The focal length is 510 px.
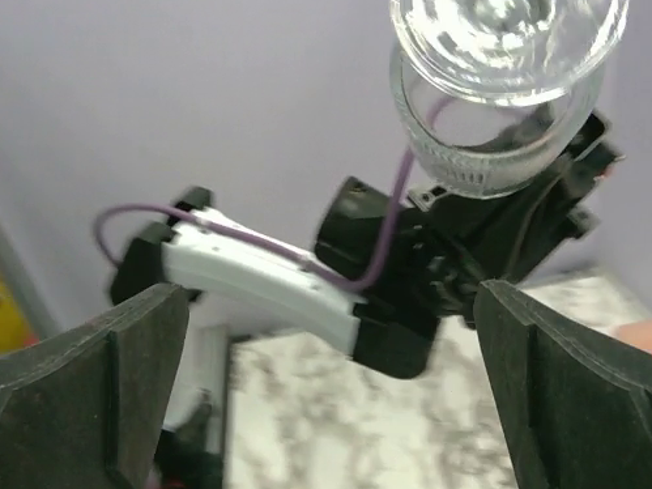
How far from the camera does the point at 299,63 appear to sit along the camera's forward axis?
758 mm

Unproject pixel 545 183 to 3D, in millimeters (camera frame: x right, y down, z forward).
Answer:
(98, -27, 223)

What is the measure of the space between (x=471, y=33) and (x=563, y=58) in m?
0.02

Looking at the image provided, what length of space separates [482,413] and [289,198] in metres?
0.46

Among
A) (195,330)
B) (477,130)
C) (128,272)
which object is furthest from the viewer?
(195,330)

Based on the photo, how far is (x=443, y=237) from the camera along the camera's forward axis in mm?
273

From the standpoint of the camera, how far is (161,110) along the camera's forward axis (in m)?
0.77

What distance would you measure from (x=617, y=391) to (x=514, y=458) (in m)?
0.06

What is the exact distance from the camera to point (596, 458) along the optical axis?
7.8cm

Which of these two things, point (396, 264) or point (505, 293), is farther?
point (396, 264)

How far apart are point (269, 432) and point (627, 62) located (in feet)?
2.67

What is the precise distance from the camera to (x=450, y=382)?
0.81 m

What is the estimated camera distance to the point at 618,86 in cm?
82.4

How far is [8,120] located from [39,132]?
0.141 ft

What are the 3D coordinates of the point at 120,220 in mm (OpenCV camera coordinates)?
(-336, -40, 856)

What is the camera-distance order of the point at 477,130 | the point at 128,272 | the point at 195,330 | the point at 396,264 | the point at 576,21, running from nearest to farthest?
1. the point at 576,21
2. the point at 477,130
3. the point at 396,264
4. the point at 128,272
5. the point at 195,330

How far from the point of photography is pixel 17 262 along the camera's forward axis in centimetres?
86.1

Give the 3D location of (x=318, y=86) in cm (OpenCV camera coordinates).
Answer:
(-1.2, -24.2, 78.0)

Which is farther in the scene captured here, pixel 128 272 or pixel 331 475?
pixel 331 475

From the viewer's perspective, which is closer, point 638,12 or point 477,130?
point 477,130

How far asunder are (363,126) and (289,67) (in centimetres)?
15.1

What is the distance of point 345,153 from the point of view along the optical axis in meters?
0.84

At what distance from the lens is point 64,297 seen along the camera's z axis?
3.043 ft
